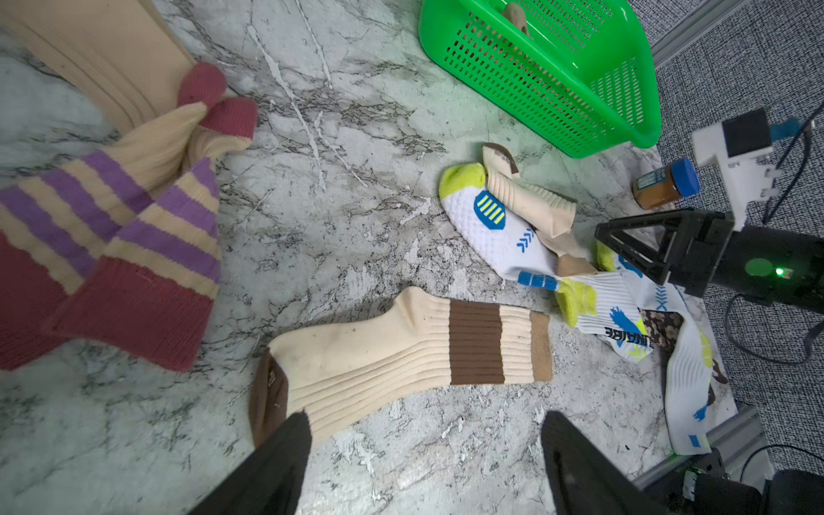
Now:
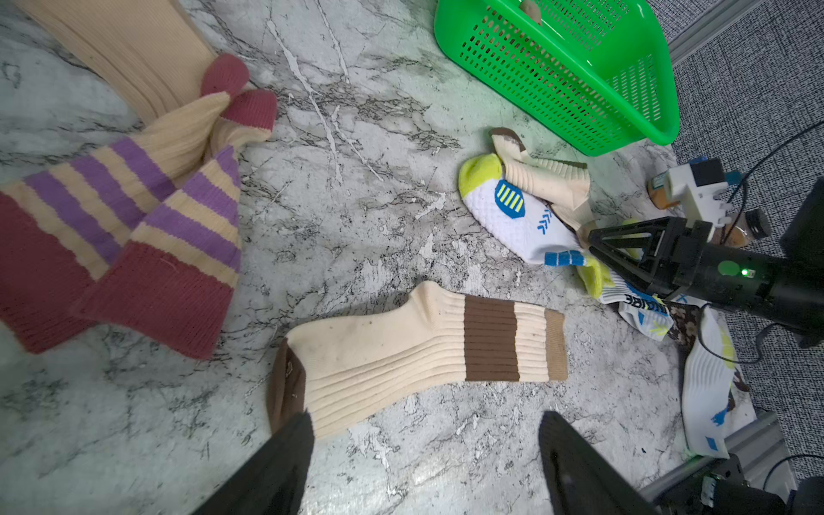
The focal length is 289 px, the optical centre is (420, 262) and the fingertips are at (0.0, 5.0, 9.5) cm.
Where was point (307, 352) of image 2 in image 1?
[290, 361]
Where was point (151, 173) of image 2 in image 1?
[126, 186]
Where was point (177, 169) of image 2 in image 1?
[154, 181]
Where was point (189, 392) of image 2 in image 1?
[170, 404]
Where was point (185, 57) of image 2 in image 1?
[161, 65]
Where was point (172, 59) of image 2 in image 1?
[148, 67]
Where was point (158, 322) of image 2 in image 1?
[135, 335]
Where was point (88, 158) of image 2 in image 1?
[59, 172]
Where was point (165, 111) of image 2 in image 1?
[140, 121]
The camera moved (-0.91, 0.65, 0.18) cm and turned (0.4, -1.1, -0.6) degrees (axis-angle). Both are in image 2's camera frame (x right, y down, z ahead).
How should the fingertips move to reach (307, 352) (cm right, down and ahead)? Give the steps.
In image 1: (290, 361)
Lens distortion: small
Corrected for the turn = (290, 361) rotated by (-0.4, 1.1, 0.6) degrees = (295, 361)
Disparity in x = 295 − 307 = -12 px
Pixels from centre = 295 − 420 = -125 px
Depth = (focal length × move right − pixels from centre × move ahead) ÷ disparity = (289 × (-0.91) − (-125) × 0.18) ÷ (-12) = (-262.99 − (-22.5)) ÷ (-12) = -240.49 ÷ (-12) = 20.0 cm
Right of the camera ≈ -7.9 cm
Down from the camera ≈ 5.9 cm
Offset = (right, down, depth) − fingertips = (-7.9, 5.9, 20.0) − (0.0, 5.0, 9.5) = (-7.9, 0.9, 10.5) cm
Between the fingers? no
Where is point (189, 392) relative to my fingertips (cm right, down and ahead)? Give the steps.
In image 1: (170, 404)
Lens distortion: small
Corrected for the turn = (170, 404) rotated by (-0.4, 1.1, 0.6) degrees = (177, 402)
Disparity in x = 177 − 189 = -12 px
Pixels from centre = 177 − 420 = -243 px
Depth = (focal length × move right − pixels from centre × move ahead) ÷ disparity = (289 × (-0.91) − (-243) × 0.18) ÷ (-12) = (-262.99 − (-43.74)) ÷ (-12) = -219.25 ÷ (-12) = 18.3 cm
Right of the camera ≈ -14.8 cm
Down from the camera ≈ 7.7 cm
Offset = (right, down, depth) − fingertips = (-14.8, 7.7, 18.3) − (0.0, 5.0, 9.5) = (-14.8, 2.7, 8.8) cm
Between the fingers? no
